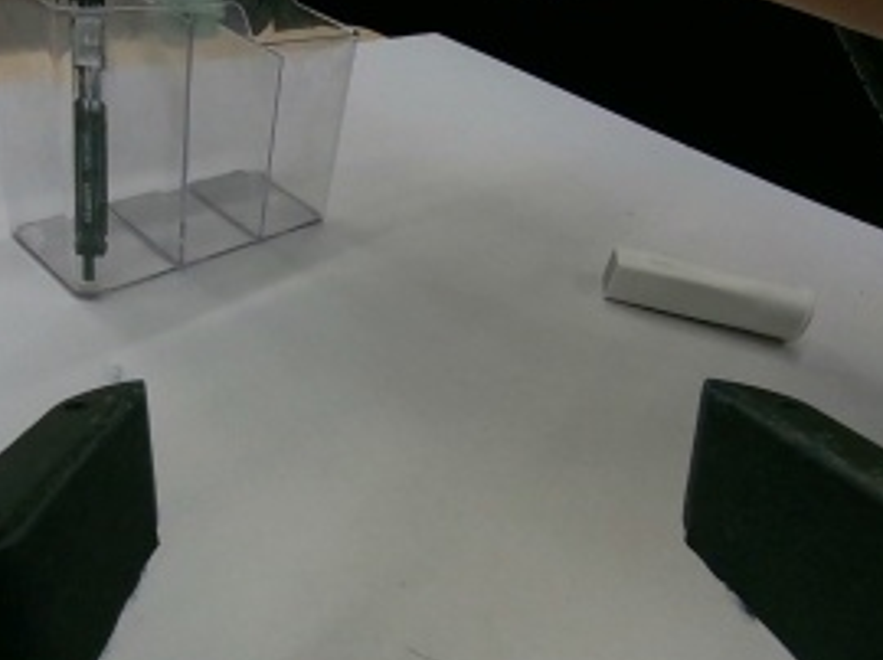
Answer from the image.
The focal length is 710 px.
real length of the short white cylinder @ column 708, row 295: 9.3 cm
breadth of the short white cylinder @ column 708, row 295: 2.3 cm
